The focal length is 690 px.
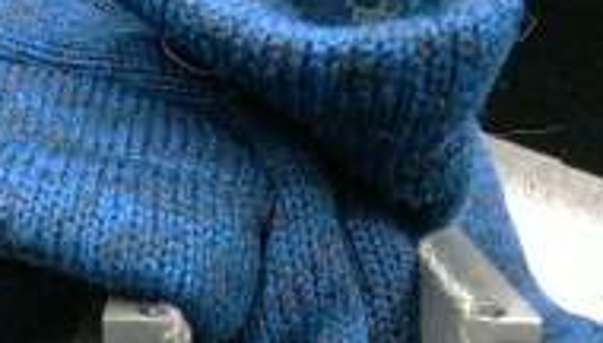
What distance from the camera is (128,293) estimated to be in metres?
0.077

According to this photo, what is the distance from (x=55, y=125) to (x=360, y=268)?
0.043 meters

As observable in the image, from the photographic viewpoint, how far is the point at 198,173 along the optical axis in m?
0.085

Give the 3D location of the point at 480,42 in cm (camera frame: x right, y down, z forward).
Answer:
(1.9, -1.4, 7.9)

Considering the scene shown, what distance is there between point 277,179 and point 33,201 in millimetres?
31

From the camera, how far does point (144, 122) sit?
0.282 ft

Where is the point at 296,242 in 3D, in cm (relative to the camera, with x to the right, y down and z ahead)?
(-0.1, 0.9, 8.7)

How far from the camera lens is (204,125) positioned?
0.089 metres

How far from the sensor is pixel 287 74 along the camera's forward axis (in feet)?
0.255

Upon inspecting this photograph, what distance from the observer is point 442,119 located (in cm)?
8.4

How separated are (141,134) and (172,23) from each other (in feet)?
0.048

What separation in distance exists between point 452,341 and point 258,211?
0.092ft

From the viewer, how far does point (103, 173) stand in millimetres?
79

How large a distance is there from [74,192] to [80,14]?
1.07 inches

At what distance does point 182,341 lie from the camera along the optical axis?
7.6cm

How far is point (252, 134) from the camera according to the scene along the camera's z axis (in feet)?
0.296

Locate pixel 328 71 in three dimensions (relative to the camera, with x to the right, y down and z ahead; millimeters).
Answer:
(3, -11, 77)
